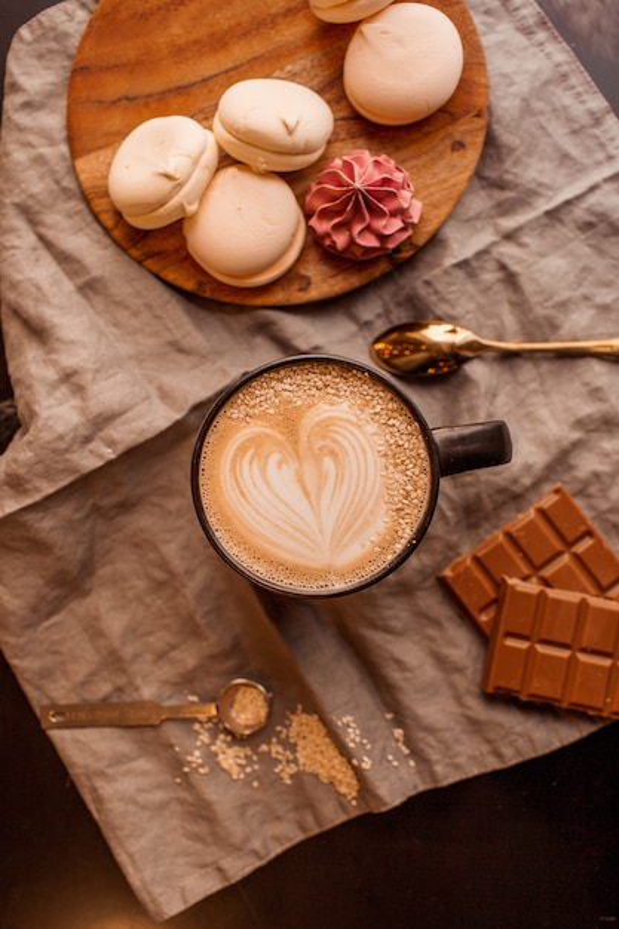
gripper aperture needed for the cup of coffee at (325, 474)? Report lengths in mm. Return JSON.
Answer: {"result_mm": 96}
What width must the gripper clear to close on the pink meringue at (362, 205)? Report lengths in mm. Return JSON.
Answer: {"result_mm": 44}
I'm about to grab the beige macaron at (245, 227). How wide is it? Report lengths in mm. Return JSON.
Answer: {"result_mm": 48}
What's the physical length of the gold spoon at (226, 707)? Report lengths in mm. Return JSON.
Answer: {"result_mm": 102}
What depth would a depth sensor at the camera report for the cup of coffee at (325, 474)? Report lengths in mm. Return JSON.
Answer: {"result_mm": 513}
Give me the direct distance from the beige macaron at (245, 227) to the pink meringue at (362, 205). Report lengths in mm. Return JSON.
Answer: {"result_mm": 49}
